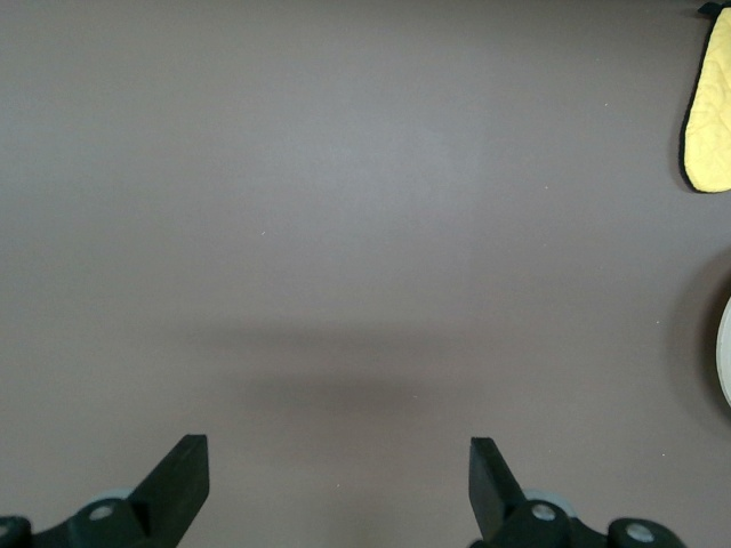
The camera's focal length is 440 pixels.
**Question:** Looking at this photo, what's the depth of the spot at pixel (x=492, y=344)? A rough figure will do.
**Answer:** 59 centimetres

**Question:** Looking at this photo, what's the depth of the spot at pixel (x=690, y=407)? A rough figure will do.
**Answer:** 61 centimetres

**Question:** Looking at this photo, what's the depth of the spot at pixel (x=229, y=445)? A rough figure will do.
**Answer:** 60 centimetres

